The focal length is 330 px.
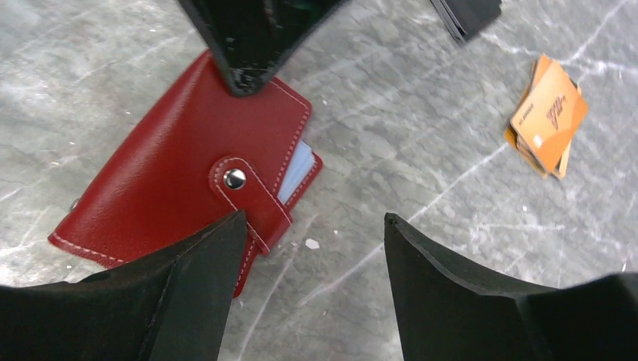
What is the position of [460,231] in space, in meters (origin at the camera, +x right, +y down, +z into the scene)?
(0.091, 0.035, 0.219)

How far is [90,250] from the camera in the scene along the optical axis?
127mm

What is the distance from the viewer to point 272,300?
0.548 ft

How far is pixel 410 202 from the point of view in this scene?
20.6 cm

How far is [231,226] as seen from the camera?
0.422ft

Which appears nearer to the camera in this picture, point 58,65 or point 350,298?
point 58,65

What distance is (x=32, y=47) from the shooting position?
0.142m

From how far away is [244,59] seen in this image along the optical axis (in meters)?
0.123

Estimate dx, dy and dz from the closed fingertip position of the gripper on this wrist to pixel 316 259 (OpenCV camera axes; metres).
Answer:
(0.001, 0.025, 0.029)

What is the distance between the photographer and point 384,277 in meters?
0.193

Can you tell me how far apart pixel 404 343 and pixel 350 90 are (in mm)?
143

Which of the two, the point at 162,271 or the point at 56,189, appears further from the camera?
the point at 56,189

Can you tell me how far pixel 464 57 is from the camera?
9.48 inches

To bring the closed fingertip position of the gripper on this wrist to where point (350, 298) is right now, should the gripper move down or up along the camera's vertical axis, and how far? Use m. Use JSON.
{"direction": "down", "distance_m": 0.048}

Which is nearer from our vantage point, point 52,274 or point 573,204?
point 52,274

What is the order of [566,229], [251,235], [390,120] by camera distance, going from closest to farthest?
[251,235]
[390,120]
[566,229]

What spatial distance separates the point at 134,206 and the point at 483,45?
25.9 centimetres

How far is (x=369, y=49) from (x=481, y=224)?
14.2 cm

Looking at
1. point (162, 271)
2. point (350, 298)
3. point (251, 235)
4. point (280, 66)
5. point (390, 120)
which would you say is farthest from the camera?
point (390, 120)

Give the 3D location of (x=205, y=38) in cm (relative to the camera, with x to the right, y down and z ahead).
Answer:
(-4.1, -4.8, 11.0)

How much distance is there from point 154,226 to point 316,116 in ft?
0.334

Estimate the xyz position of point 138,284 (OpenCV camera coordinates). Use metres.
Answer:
(-0.039, 0.022, 0.068)

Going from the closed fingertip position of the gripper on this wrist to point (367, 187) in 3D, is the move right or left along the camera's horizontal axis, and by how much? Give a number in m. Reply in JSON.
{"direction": "right", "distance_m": 0.031}

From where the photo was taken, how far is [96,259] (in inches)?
5.03

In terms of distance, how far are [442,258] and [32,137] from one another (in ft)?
0.556

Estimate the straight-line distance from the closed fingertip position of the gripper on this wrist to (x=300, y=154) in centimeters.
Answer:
4.0

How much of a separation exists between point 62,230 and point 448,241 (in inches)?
8.03
